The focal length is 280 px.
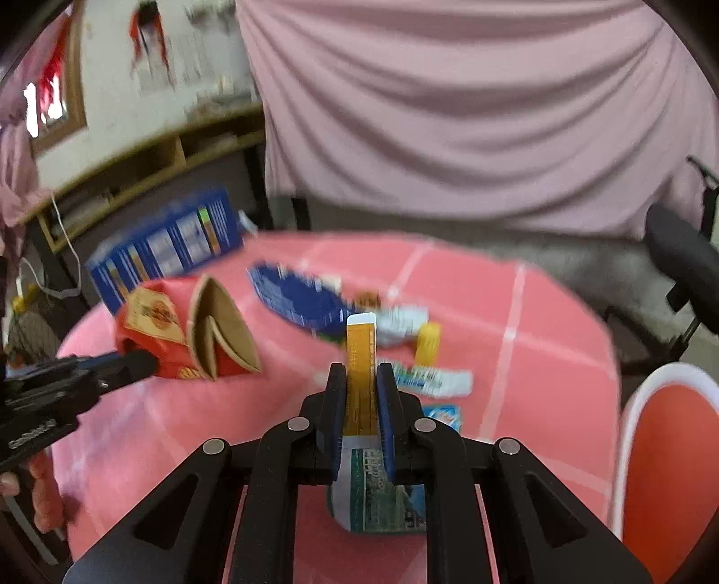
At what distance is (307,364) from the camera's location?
182 mm

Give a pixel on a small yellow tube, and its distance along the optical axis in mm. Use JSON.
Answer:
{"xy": [428, 343], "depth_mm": 169}

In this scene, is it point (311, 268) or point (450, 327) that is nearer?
point (450, 327)

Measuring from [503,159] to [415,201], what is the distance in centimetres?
35.3

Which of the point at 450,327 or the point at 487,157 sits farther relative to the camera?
the point at 487,157

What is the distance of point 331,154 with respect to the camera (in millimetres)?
947

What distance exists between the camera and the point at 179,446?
0.124m

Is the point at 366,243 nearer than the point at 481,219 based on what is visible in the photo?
Yes

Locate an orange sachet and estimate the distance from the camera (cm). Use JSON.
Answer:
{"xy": [359, 354], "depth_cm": 12.9}

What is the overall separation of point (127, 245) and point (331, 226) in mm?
1141

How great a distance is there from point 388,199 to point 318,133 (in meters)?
0.380

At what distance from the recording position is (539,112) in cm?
53.9

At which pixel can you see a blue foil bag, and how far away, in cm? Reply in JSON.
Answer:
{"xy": [301, 301], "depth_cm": 20.6}

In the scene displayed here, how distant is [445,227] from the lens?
3.400 ft

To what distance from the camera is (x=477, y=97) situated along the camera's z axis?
60.7cm

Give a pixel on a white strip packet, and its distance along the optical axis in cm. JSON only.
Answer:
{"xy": [431, 380], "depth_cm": 16.2}

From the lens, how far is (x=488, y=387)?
0.154 m

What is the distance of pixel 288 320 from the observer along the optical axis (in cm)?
21.4

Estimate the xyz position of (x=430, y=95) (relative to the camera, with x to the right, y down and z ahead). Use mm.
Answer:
(234, -646, 669)

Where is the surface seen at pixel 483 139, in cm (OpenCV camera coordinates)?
(39.8, -50.3, 69.2)

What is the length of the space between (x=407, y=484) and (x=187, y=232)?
30.6cm
